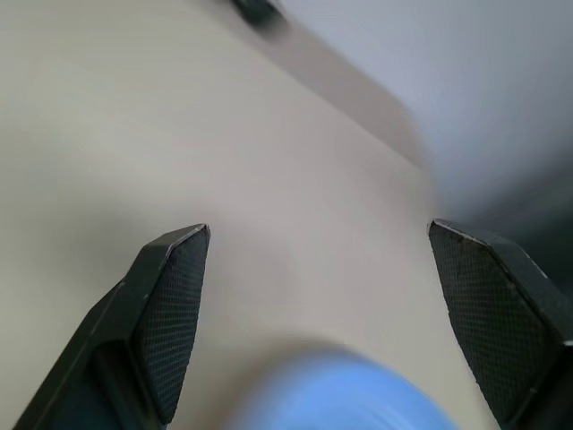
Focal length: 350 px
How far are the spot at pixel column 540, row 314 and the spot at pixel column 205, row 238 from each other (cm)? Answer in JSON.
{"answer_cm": 7.8}
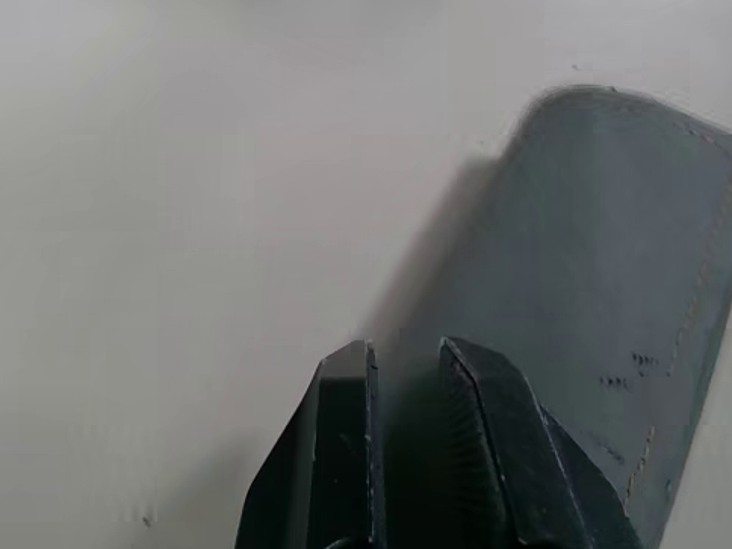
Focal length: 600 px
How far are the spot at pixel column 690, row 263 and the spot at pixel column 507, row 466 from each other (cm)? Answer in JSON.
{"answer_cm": 7.5}
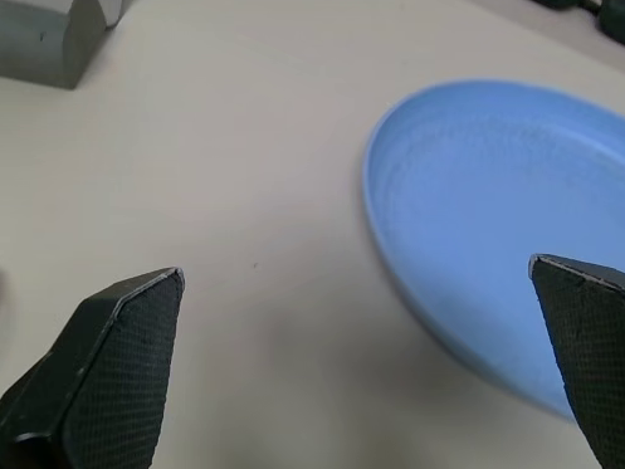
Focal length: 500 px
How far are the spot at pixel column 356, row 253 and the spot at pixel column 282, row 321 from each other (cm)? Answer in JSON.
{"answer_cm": 4.6}
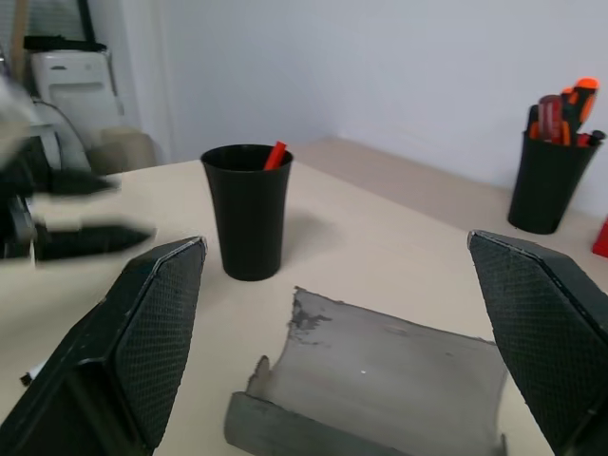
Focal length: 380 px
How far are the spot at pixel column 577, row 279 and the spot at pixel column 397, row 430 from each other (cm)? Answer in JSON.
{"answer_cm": 19.0}
